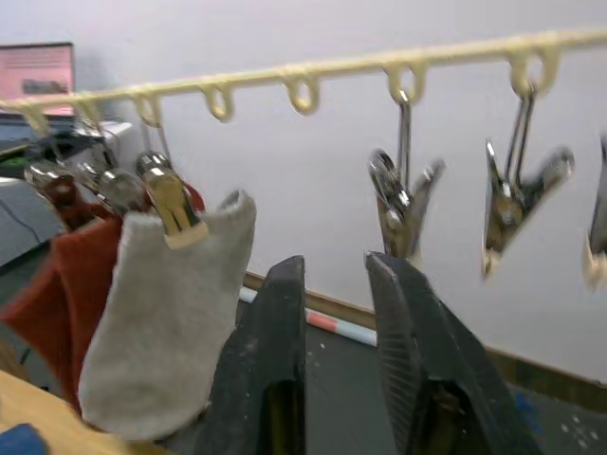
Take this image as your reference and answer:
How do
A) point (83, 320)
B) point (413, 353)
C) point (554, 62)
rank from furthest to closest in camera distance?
point (83, 320) → point (554, 62) → point (413, 353)

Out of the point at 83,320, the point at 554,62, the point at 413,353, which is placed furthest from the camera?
the point at 83,320

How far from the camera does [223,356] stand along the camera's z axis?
0.217ft

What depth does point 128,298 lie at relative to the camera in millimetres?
203

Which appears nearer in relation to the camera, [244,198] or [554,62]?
[554,62]

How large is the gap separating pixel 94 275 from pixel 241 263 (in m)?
0.09

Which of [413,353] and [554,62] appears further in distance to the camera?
[554,62]

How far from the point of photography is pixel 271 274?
3.44 inches

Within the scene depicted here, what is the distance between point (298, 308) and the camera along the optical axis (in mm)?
73

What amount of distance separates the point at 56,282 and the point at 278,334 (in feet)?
0.63

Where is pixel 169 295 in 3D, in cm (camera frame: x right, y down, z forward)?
(-7.9, 4.1, 21.7)

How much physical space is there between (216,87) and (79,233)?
0.11 meters

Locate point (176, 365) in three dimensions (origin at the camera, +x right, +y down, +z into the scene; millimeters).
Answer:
(-80, 88, 232)

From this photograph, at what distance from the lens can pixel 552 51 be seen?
143mm

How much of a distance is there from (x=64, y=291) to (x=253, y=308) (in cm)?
18.2

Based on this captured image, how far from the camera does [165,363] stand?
22.7 centimetres

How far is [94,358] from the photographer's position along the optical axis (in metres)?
0.21

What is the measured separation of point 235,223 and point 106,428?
0.15 metres

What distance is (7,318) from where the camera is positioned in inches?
7.69

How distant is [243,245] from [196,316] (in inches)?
2.08

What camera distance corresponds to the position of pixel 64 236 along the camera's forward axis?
19.3 centimetres

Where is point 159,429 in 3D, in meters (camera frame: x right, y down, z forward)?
(-0.091, 0.129, 0.231)

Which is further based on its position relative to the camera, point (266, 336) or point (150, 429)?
point (150, 429)
